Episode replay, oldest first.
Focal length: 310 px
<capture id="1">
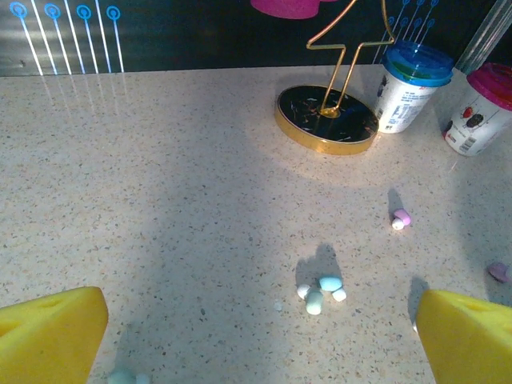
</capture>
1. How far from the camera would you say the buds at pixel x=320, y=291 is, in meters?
0.284 metres.
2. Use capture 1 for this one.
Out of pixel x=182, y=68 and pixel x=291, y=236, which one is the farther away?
Pixel x=182, y=68.
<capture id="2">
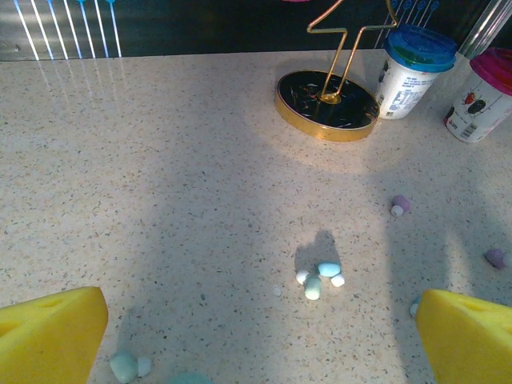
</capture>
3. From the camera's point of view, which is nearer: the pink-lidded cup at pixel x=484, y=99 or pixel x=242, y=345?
Pixel x=242, y=345.
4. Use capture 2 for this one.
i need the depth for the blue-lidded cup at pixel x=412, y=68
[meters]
0.403 metres.
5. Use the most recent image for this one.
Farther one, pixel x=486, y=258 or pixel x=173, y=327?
Pixel x=486, y=258.
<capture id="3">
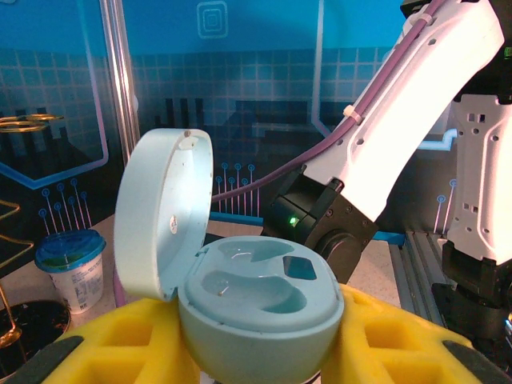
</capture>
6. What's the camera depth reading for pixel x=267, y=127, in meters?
0.757 metres.
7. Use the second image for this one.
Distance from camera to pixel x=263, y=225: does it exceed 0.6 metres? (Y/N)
N.
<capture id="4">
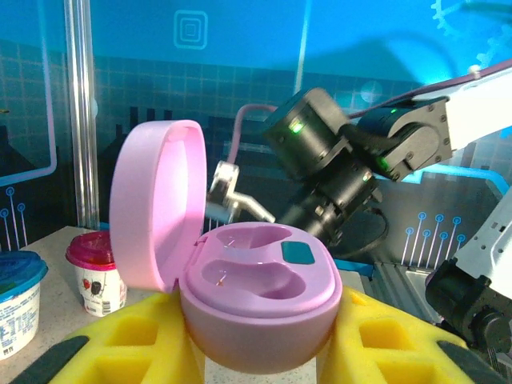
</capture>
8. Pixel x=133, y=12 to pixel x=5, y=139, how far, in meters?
0.370 metres.
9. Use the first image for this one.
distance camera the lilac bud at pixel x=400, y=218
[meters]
0.346 metres.
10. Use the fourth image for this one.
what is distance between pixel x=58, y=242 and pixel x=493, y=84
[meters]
0.796 metres.
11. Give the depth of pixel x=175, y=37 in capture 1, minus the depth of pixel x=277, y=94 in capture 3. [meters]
-0.243 metres.
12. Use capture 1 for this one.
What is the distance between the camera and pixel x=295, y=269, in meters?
0.295 metres.
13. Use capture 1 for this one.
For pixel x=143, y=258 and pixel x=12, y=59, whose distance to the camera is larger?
Pixel x=12, y=59.
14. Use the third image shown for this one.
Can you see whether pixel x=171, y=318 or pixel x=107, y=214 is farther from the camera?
Pixel x=107, y=214.
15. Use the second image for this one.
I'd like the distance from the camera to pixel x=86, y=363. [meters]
0.085 metres.
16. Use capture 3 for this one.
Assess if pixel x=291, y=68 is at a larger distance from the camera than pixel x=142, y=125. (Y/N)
N.
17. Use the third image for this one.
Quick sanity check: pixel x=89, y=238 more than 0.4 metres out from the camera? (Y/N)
Y.
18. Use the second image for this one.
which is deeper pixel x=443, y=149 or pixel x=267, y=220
Pixel x=443, y=149.
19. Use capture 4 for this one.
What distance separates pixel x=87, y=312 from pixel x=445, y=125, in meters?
0.533 metres.
